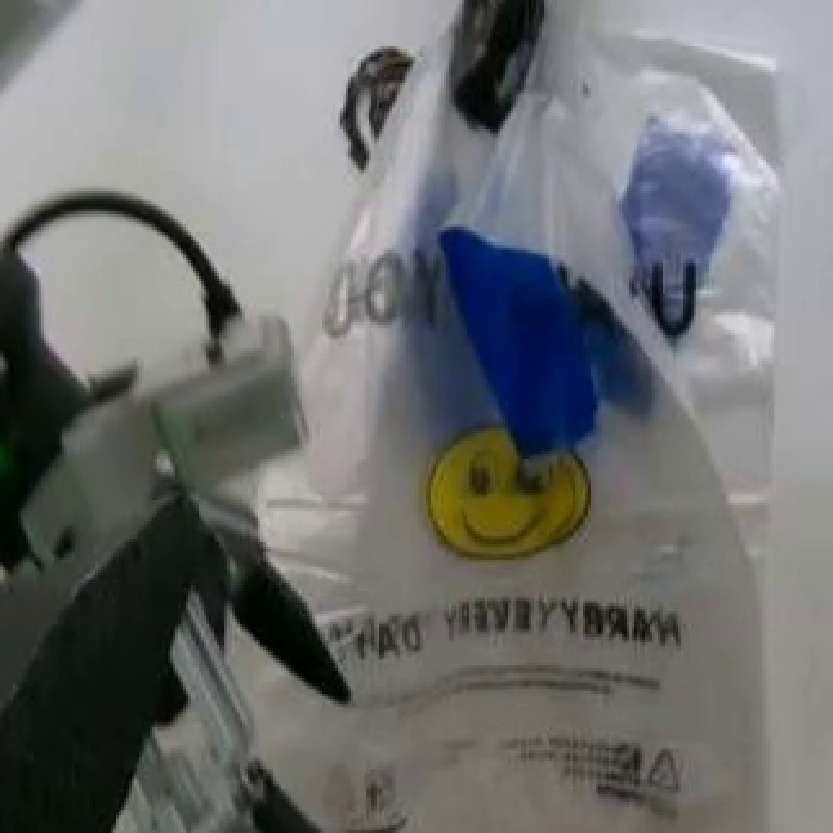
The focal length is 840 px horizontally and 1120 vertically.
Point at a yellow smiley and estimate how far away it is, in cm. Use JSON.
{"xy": [499, 506], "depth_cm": 47.9}
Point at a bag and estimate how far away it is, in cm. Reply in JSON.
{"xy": [537, 617], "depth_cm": 49.5}
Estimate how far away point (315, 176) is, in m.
0.546
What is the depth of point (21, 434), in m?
0.238
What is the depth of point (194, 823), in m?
0.251
